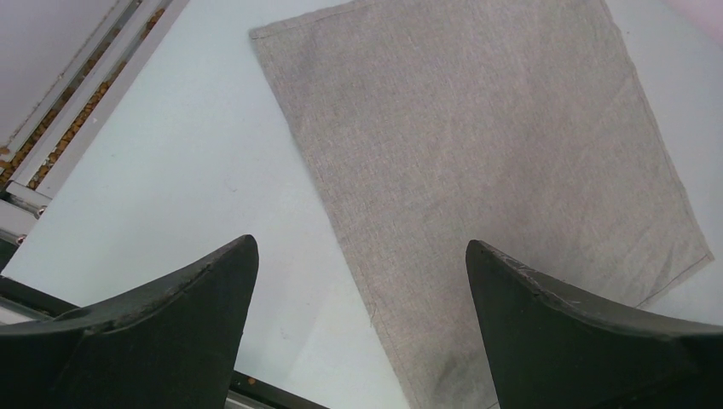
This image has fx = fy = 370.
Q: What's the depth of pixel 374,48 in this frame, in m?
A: 0.420 metres from the camera.
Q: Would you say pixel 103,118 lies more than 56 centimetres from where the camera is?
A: No
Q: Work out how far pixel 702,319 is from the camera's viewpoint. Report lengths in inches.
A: 19.7 inches or so.
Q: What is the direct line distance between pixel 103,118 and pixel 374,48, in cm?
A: Just about 29.1 centimetres.
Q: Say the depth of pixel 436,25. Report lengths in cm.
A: Estimated at 44.4 centimetres.
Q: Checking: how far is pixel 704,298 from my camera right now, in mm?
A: Maybe 506 millimetres.
